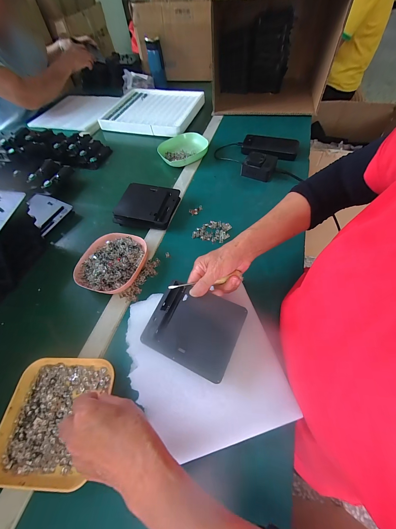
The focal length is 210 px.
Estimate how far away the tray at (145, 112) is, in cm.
82.1
